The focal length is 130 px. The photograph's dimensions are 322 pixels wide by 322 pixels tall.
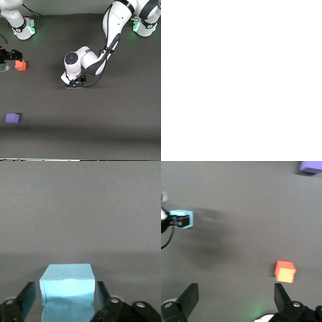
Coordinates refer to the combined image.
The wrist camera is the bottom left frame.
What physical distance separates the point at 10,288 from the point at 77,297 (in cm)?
11.2

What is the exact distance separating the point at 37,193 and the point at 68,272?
11.3 cm

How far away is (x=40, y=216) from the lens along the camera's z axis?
0.18 metres

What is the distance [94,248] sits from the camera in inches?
7.32

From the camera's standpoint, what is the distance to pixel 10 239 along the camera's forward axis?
18.0 cm

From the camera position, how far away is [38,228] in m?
0.18

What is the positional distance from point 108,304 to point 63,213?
125 mm

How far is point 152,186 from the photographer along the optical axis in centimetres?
17.8

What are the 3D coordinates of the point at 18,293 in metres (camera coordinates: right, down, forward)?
(-0.093, 0.078, 0.189)

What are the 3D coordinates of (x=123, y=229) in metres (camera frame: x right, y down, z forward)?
(0.059, -0.017, 0.184)

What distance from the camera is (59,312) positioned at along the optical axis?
0.14 metres

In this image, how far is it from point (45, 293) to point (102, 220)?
0.12 m

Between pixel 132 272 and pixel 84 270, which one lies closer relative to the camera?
pixel 84 270

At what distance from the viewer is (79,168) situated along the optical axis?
172mm

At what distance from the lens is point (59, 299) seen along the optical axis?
0.14m
